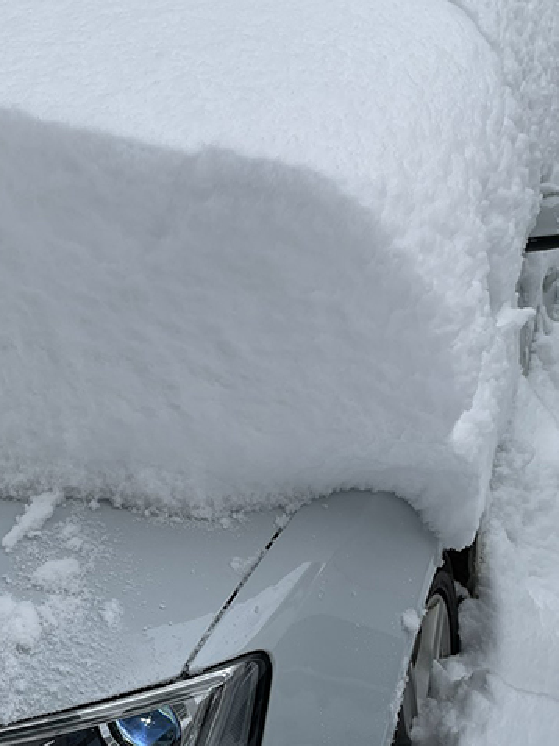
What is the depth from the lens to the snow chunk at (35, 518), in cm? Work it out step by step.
Edges: (55, 491), (4, 551)
Actual size parallel to the image plane ~ 10.3 cm
Apparent size = sqrt((55 - 4)**2 + (551 - 491)**2) = 79 px
Focal length ~ 1220 px
Depth = focal length * actual size / apparent size = 1220 * 10.3 / 79 = 159.1 cm
